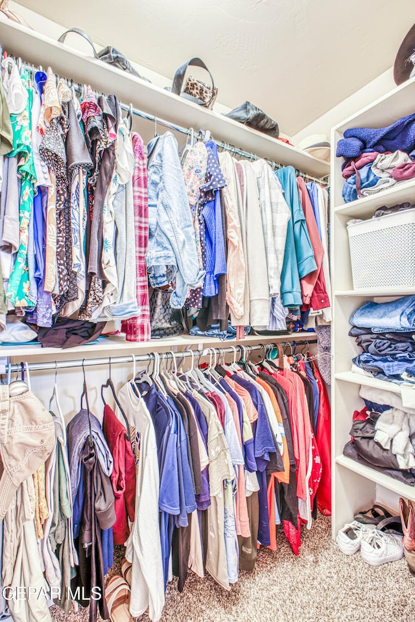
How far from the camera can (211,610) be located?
1.12 m

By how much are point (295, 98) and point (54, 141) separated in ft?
5.53

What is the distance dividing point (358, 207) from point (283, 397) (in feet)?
3.28

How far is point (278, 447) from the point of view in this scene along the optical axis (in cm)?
125

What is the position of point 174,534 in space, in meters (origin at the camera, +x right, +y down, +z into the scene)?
(-0.13, 0.89, 1.14)

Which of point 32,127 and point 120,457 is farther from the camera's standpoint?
point 120,457

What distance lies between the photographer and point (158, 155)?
1126mm

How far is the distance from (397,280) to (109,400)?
1.47m

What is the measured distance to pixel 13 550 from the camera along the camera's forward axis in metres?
0.90

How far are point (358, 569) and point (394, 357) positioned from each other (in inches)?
37.8

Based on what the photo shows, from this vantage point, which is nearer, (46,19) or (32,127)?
(32,127)

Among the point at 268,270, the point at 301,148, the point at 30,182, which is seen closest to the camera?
the point at 30,182

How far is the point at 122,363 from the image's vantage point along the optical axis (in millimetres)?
1395

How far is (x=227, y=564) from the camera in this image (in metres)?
1.16

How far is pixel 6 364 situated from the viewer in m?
1.08

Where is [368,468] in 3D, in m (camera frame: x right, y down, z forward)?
(0.76, 0.75, 1.36)

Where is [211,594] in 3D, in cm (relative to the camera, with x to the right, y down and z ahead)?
(2, 117, 119)

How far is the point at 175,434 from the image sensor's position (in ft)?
3.52

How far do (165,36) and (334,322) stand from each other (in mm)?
1680

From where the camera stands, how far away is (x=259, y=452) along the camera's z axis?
4.03 feet

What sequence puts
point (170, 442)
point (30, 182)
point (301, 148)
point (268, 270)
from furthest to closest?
point (301, 148) > point (268, 270) > point (170, 442) > point (30, 182)

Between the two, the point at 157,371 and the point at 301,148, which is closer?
the point at 157,371

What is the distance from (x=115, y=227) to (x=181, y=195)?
28 cm
